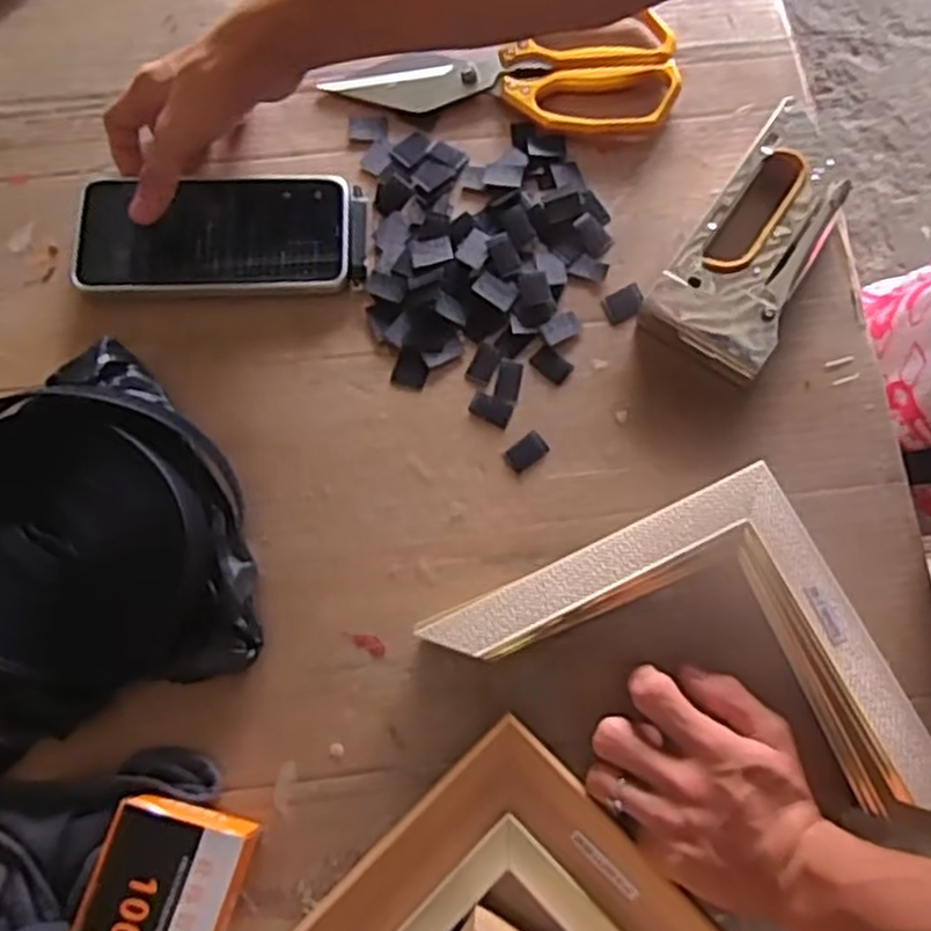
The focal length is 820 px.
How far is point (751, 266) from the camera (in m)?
0.491
